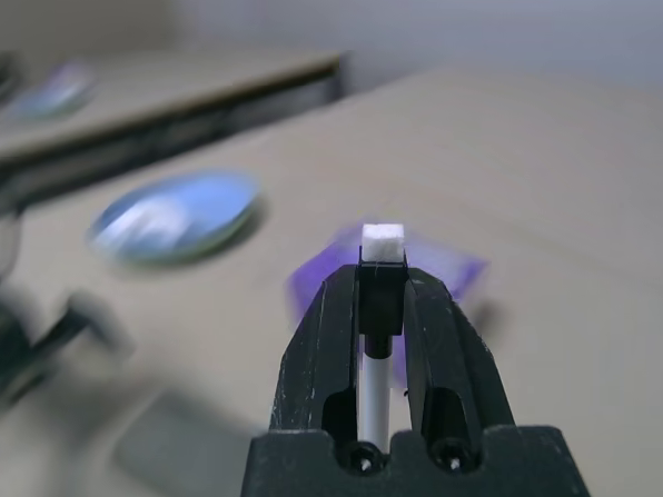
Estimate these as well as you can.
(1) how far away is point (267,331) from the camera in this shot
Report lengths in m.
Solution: Looks like 0.38m.
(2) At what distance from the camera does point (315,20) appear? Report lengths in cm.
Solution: I'd estimate 171cm.
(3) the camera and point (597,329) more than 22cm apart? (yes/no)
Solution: Yes
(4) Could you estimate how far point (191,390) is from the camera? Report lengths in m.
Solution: I'd estimate 0.33m.
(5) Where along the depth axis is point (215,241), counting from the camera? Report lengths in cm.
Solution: Roughly 50cm.
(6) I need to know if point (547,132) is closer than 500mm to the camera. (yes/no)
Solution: No
